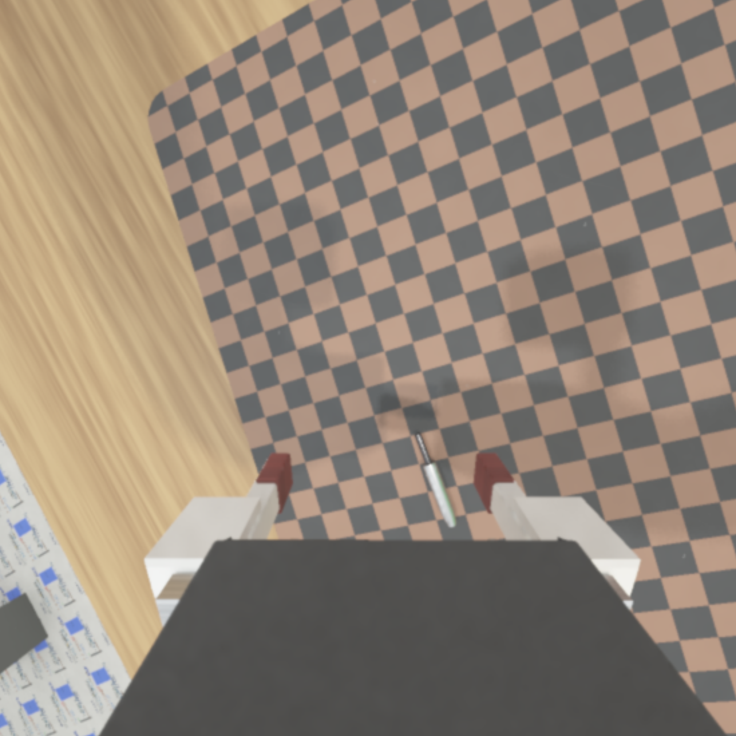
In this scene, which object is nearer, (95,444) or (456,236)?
(456,236)

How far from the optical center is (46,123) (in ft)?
0.712

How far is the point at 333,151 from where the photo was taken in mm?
177

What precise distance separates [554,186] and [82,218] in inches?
12.07

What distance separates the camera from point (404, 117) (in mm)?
168

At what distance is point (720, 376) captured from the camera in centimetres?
14.8

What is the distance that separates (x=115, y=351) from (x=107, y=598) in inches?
7.66

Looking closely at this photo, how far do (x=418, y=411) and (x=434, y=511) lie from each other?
0.200 feet

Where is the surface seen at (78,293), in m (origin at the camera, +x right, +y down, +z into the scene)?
(-0.212, -0.054, 0.223)

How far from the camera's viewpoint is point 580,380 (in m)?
0.161

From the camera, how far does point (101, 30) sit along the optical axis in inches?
7.98

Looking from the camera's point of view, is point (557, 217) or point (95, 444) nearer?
point (557, 217)

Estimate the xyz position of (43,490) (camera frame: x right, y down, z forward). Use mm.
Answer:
(-259, 98, 244)

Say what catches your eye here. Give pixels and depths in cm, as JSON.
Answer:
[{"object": "plug", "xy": [436, 483], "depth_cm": 17.2}]

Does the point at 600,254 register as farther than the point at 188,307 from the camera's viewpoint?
No

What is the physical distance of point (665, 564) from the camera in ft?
0.523

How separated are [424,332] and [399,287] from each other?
0.099 feet

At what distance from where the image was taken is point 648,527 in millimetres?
160
